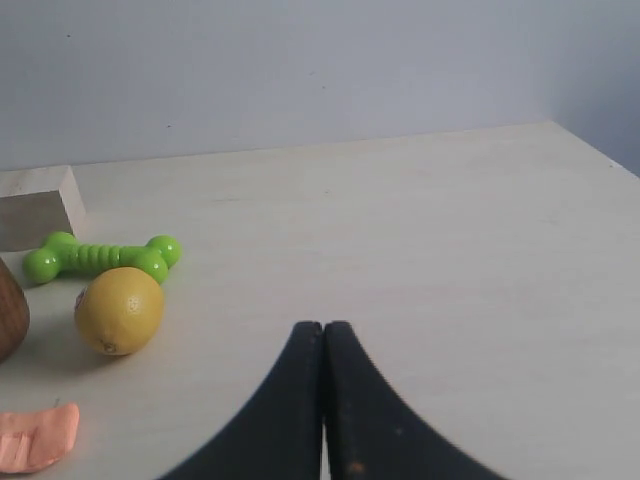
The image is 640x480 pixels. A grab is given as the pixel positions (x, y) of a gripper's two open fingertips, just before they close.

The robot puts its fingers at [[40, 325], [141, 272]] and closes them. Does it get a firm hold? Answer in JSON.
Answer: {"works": false, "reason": "slips"}

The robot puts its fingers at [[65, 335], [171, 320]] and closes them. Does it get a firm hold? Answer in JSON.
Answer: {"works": true}

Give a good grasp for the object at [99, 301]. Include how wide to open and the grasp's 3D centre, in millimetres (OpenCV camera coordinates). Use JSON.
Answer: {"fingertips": [[62, 330], [181, 302]], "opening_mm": 83, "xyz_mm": [-144, 70, 366]}

